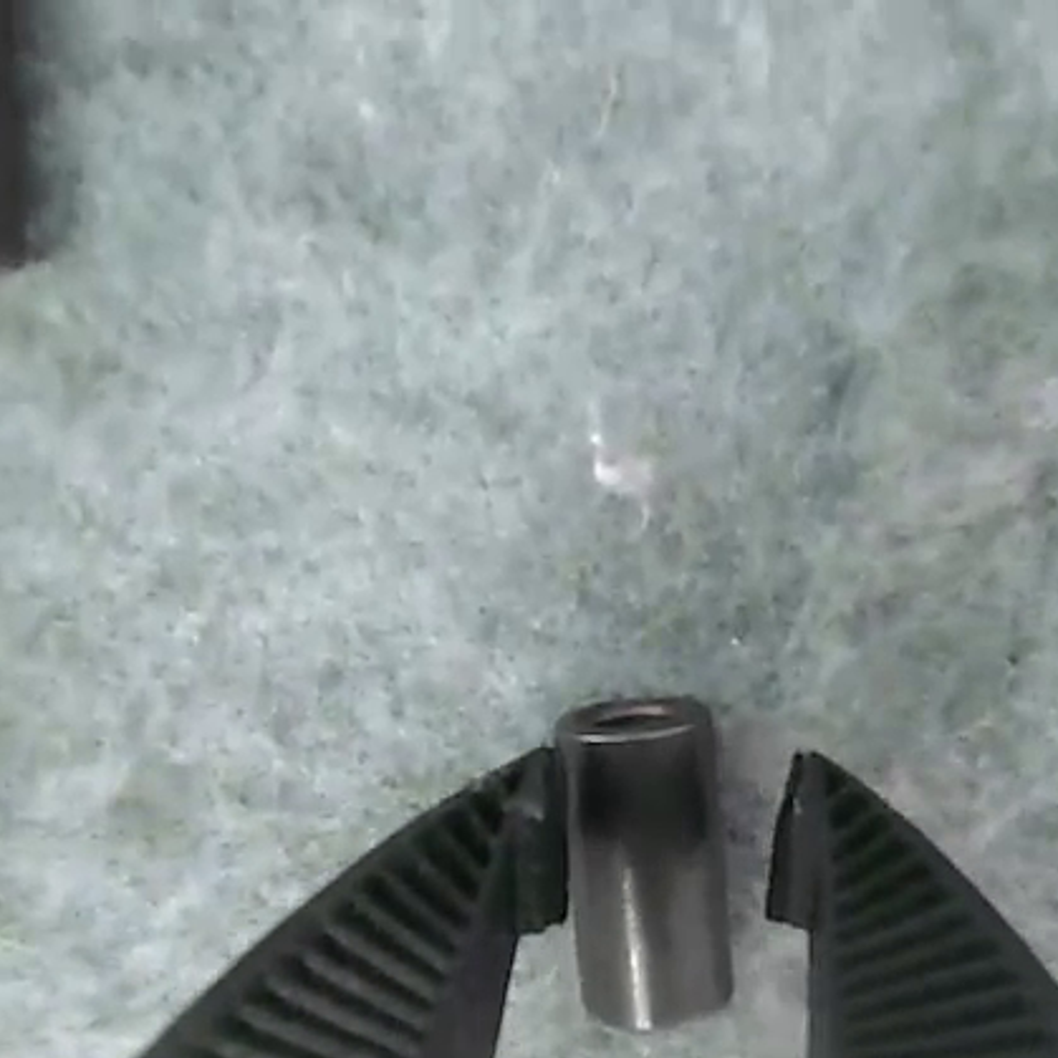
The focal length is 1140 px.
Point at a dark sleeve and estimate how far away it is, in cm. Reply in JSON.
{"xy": [642, 862], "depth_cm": 12.0}
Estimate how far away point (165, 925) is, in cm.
14.0
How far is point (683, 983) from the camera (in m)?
0.122
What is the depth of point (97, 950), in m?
0.141
